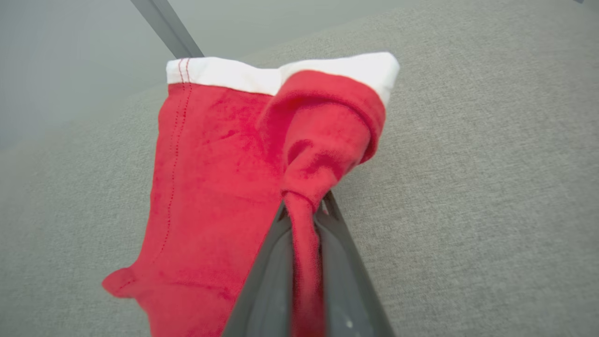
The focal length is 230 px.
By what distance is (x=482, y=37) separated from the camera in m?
0.225

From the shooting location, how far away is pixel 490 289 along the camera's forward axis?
0.406 feet

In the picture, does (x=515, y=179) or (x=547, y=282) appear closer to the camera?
(x=547, y=282)

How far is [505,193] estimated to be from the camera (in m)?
0.145

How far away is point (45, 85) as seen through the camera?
2.069ft

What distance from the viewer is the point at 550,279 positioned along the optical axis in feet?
0.390

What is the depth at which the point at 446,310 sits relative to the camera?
0.124 meters

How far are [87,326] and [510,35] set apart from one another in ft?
1.487

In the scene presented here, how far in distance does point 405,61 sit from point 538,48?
0.117m

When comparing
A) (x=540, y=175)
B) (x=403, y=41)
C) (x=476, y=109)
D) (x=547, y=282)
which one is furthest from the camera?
(x=403, y=41)

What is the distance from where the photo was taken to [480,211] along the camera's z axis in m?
0.143

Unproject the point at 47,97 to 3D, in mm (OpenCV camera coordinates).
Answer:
(-765, -214, 660)

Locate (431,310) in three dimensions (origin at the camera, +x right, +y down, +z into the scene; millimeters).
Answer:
(73, 79, 126)

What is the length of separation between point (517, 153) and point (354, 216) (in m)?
0.120

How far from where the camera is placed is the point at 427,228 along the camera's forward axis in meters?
0.146

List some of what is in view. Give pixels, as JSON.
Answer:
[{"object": "garment", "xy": [211, 186]}]

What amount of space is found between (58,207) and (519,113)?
45.1 cm

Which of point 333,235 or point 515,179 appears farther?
point 515,179
